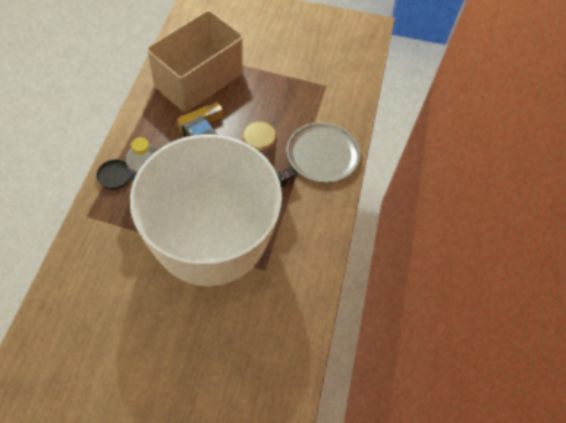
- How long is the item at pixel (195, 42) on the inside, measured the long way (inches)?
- 7 inches.
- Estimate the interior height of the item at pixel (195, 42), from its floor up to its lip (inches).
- 4 inches.
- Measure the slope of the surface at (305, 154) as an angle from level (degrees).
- 0°.
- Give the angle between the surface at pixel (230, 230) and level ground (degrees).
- 0°.
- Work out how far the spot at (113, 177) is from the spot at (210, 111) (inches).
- 10 inches.
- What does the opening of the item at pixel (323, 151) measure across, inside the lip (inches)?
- 6 inches.
